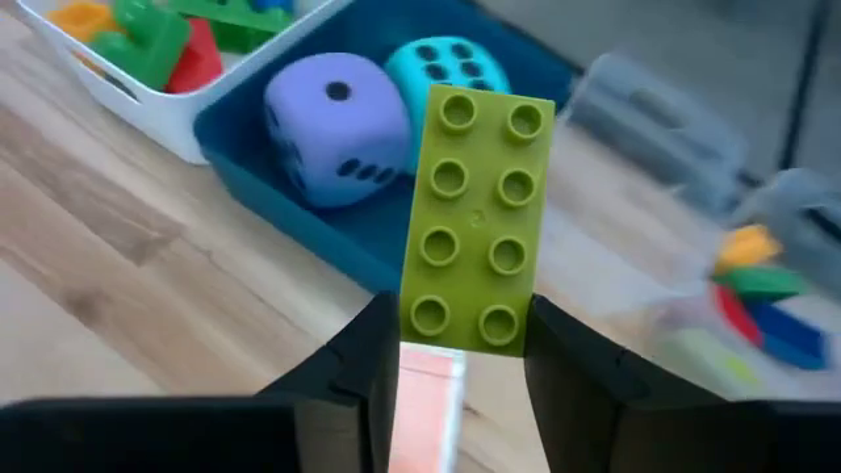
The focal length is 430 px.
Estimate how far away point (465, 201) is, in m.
0.103
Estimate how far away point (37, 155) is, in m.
0.301
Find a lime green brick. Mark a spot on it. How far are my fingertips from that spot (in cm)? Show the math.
Where the fingertips would meet: at (463, 311), depth ≈ 10.9 cm
Lime green brick: at (476, 216), depth ≈ 10.3 cm
Forward = object depth - fingertip depth = 10.3 - 10.9 = -0.6 cm
Right of the fingertips ≈ 0.3 cm
Down from the fingertips ≈ -2.4 cm
Straight-line distance = √(forward² + right² + down²) = √((-0.6)² + 0.3² + (-2.4)²) = 2.5 cm
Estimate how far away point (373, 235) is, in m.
0.329
